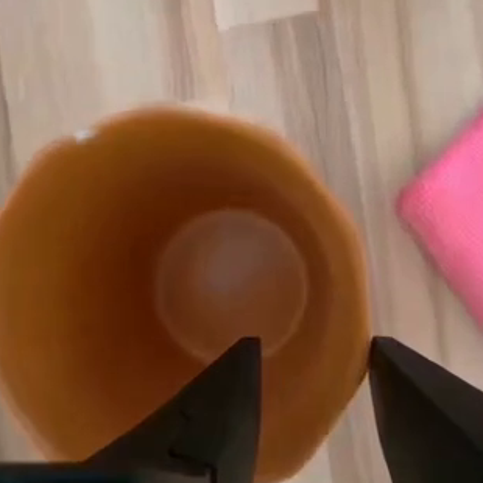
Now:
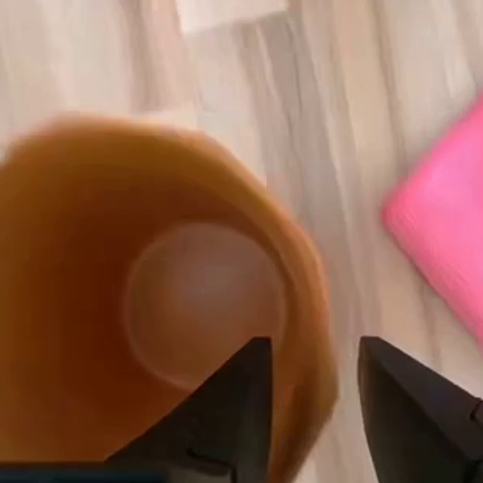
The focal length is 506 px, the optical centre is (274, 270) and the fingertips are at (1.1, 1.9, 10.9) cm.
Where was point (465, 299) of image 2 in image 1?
[471, 286]
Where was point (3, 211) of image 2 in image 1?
[74, 184]
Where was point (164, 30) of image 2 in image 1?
[201, 25]
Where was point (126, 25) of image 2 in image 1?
[166, 20]
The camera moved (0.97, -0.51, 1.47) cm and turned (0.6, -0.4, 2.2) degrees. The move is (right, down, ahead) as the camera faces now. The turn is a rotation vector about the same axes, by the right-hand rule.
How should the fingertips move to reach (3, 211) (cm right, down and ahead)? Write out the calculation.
Match in image 1: (74, 184)
Lens distortion: small
With the camera's turn undone = (74, 184) rotated by (-0.6, 0.4, -2.2) degrees = (75, 197)
Shift in x = 75 - 3 = 72 px
Pixels from centre = 75 - 274 = -199 px
Depth = (focal length * move right - pixels from centre * move ahead) / shift = (506 * 0.97 - (-199) * 1.47) / 72 = (490.82 - (-292.53)) / 72 = 783.35 / 72 = 10.9 cm
Right of the camera = (x - centre x) * depth / focal length = (3 - 274) * 10.9 / 506 = -5.8 cm
Down from the camera = (y - centre y) * depth / focal length = (211 - 270) * 10.9 / 506 = -1.3 cm
Offset = (right, down, depth) - fingertips = (-5.8, -1.3, 10.9) - (1.1, 1.9, 10.9) = (-6.9, -3.2, 0.0) cm
Between the fingers? no
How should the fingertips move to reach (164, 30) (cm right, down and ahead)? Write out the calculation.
Match in image 1: (201, 25)
Lens distortion: small
With the camera's turn undone = (201, 25) rotated by (-0.6, 0.4, -2.2) degrees = (196, 35)
Shift in x = 196 - 164 = 32 px
Pixels from centre = 196 - 274 = -78 px
Depth = (focal length * move right - pixels from centre * move ahead) / shift = (506 * 0.97 - (-78) * 1.47) / 32 = (490.82 - (-114.66)) / 32 = 605.48 / 32 = 18.9 cm
Right of the camera = (x - centre x) * depth / focal length = (164 - 274) * 18.9 / 506 = -4.1 cm
Down from the camera = (y - centre y) * depth / focal length = (30 - 270) * 18.9 / 506 = -9.0 cm
Offset = (right, down, depth) - fingertips = (-4.1, -9.0, 18.9) - (1.1, 1.9, 10.9) = (-5.2, -10.9, 8.0) cm
Between the fingers? no
